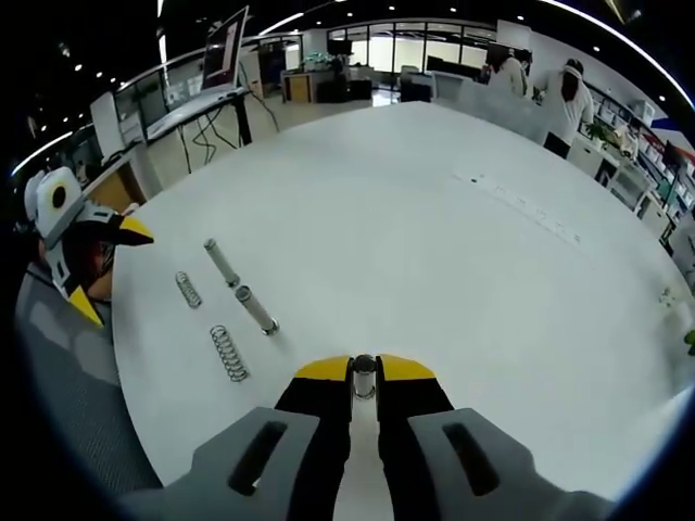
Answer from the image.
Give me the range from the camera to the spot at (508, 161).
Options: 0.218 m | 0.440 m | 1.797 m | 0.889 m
0.440 m
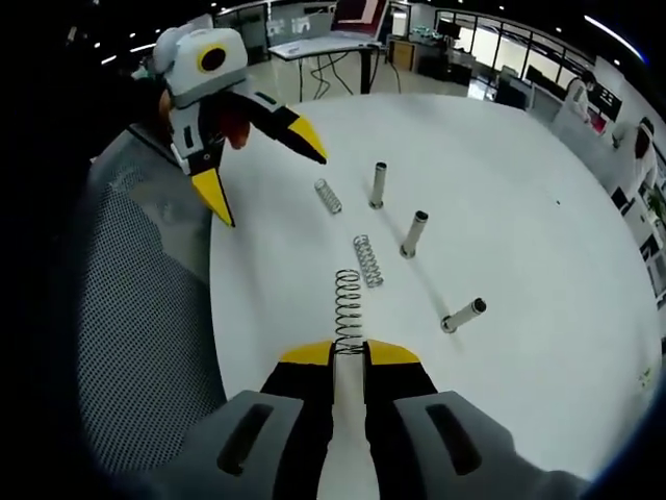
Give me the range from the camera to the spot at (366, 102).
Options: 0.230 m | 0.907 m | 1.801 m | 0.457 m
0.457 m
